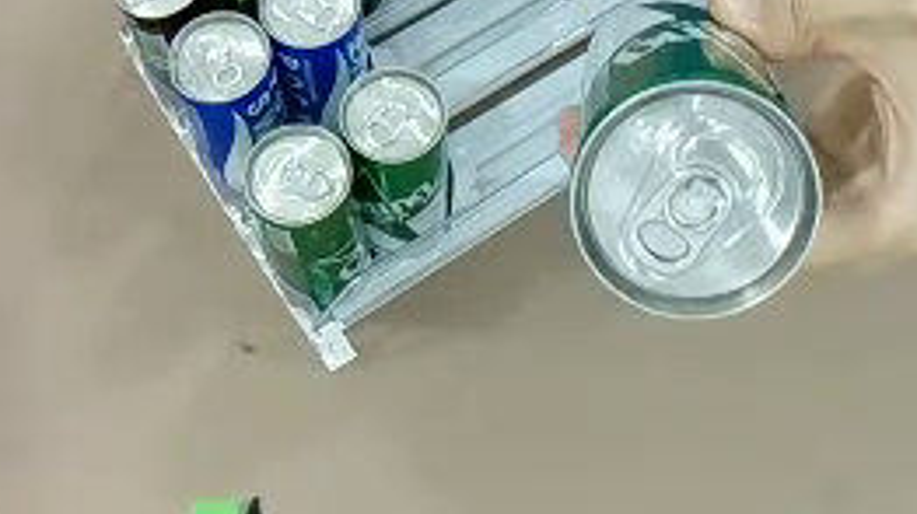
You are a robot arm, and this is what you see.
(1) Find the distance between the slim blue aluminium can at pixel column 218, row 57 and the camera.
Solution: 59.9 centimetres
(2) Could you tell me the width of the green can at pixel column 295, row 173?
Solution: 4.5 centimetres
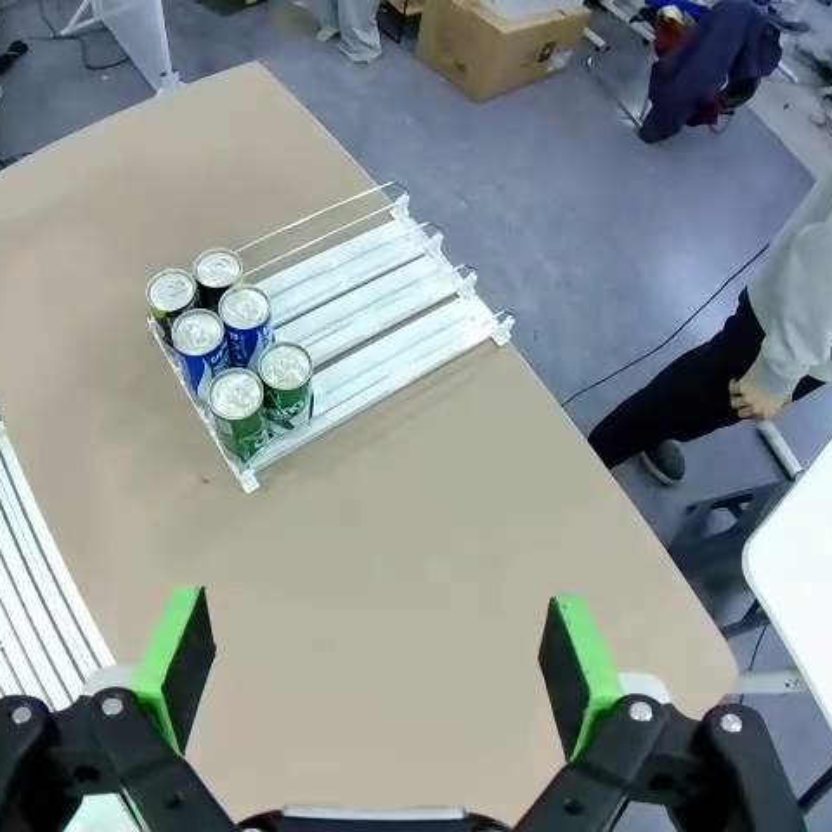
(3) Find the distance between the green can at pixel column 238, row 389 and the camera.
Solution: 56.4 centimetres
